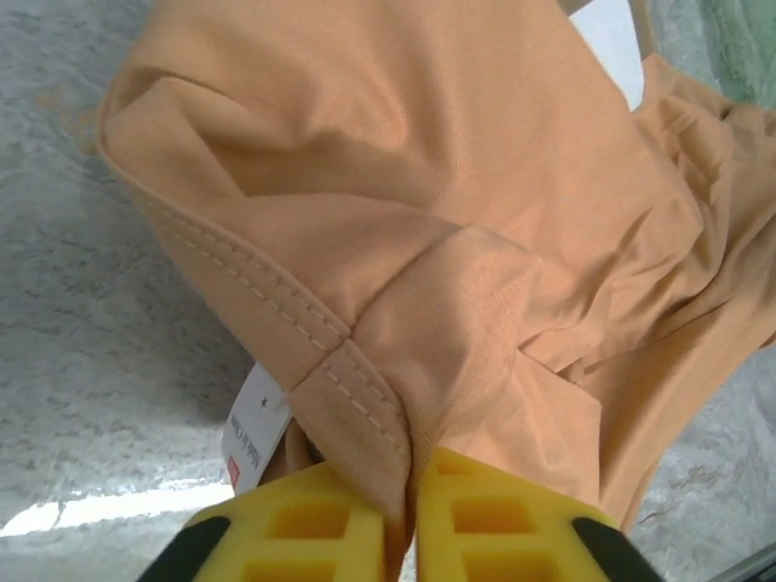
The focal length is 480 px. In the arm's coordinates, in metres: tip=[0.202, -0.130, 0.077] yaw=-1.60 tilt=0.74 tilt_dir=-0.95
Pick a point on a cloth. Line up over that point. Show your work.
Cloth: pixel (483, 261)
Where the gripper would land: (273, 400)
Error right in the image ≈ 0.006 m
Error up in the image ≈ 0.041 m
Image right, in the arm's axes = (cos(yaw), sin(yaw)) = (cos(-1.60), sin(-1.60)) = (-0.029, -1.000)
Image up, in the arm's axes = (-sin(yaw), cos(yaw)) = (1.000, -0.029)
Move = error right × image right + error up × image up = 0.006 × (-0.029, -1.000) + 0.041 × (1.000, -0.029) = (0.041, -0.007) m
Goal = tip + move = (0.202, -0.130) + (0.041, -0.007) = (0.243, -0.137) m
Distance to move = √(0.041² + (-0.007)²) = 0.042 m
Lined up before moving (within 0.02 m)? 0.042 ≥ 0.02, so no
